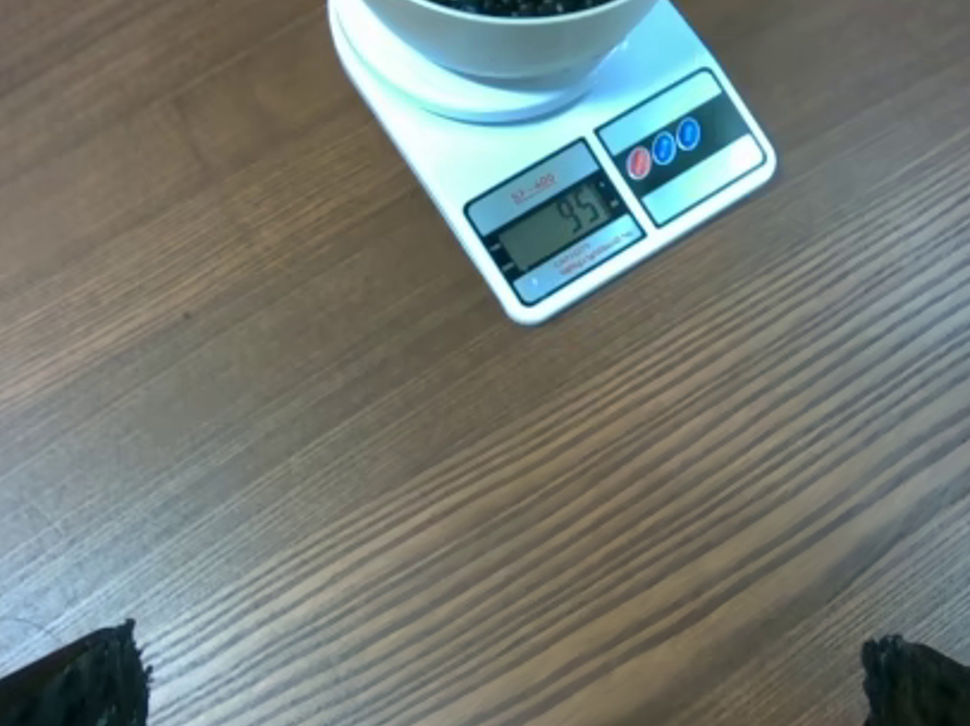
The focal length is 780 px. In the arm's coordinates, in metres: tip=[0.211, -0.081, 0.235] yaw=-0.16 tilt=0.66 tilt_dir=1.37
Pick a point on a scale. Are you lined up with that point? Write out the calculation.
Scale: pixel (576, 163)
Where the gripper would land if lowered vertically: (501, 593)
Offset right in the picture ≈ 0.032 m
Offset up in the picture ≈ 0.192 m
Picture right, in the arm's axes = (cos(yaw), sin(yaw)) = (cos(-0.16), sin(-0.16)) = (0.987, -0.159)
Picture up, in the arm's axes = (-sin(yaw), cos(yaw)) = (0.159, 0.987)
Move = offset right × picture right + offset up × picture up = 0.032 × (0.987, -0.159) + 0.192 × (0.159, 0.987) = (0.062, 0.184) m
Goal = tip + move = (0.211, -0.081) + (0.062, 0.184) = (0.273, 0.103) m
Distance to move = √(0.062² + 0.184²) = 0.194 m
Lined up (within 0.02 m)? 0.194 ≥ 0.02, so no
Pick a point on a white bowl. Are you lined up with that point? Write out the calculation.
White bowl: pixel (502, 48)
Where the gripper would land if lowered vertically: (501, 593)
Offset right in the picture ≈ -0.003 m
Offset up in the picture ≈ 0.204 m
Picture right, in the arm's axes = (cos(yaw), sin(yaw)) = (cos(-0.16), sin(-0.16)) = (0.987, -0.159)
Picture up, in the arm's axes = (-sin(yaw), cos(yaw)) = (0.159, 0.987)
Move = offset right × picture right + offset up × picture up = -0.003 × (0.987, -0.159) + 0.204 × (0.159, 0.987) = (0.029, 0.202) m
Goal = tip + move = (0.211, -0.081) + (0.029, 0.202) = (0.240, 0.121) m
Distance to move = √(0.029² + 0.202²) = 0.204 m
Lined up (within 0.02 m)? 0.204 ≥ 0.02, so no
